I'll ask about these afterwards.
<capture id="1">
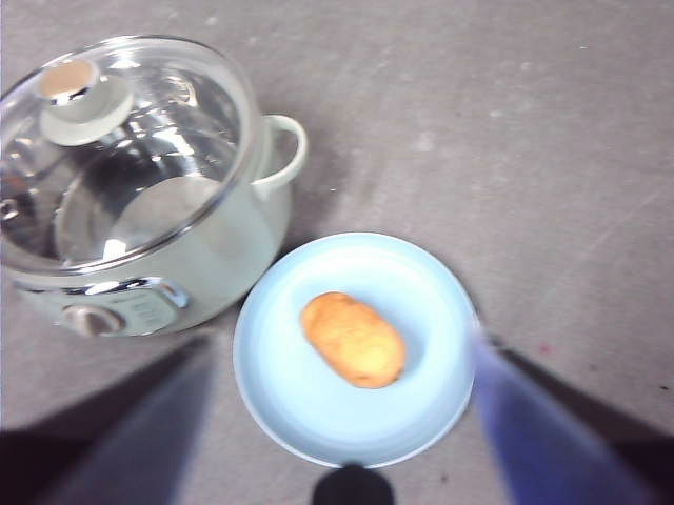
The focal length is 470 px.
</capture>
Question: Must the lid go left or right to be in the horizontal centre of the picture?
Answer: right

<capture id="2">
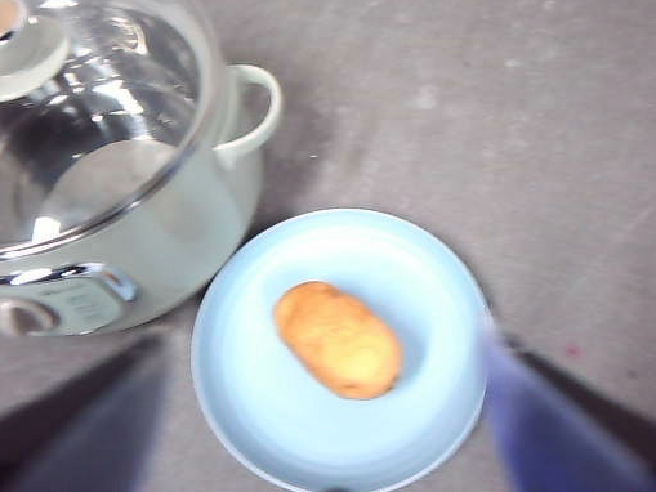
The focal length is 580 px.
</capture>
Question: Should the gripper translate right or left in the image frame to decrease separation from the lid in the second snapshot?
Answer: left

